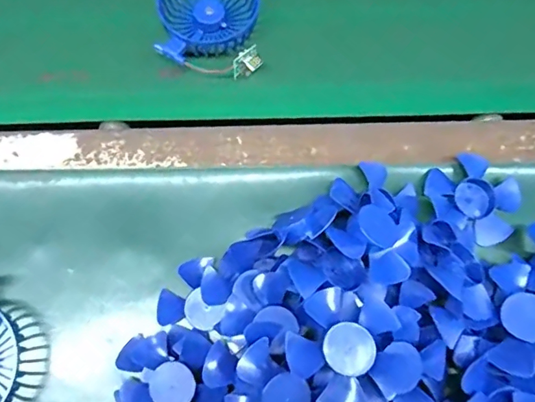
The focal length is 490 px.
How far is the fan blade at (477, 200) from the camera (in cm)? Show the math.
Endpoints: (423, 192), (520, 192)
Real size ≈ 7.7 cm
Apparent size = 520 − 423 = 97 px
Depth = focal length × real size ÷ apparent size = 490 × 7.7 ÷ 97 = 38.9 cm
